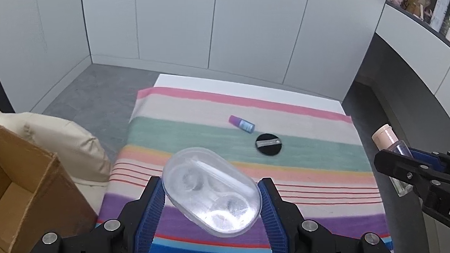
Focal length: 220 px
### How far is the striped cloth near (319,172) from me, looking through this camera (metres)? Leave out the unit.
0.407

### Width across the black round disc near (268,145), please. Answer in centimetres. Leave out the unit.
5.6

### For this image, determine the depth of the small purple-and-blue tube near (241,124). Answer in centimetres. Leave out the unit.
46.4

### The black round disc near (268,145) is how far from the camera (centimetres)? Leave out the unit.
43.0

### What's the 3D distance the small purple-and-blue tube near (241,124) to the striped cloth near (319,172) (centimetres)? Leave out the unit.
19.4

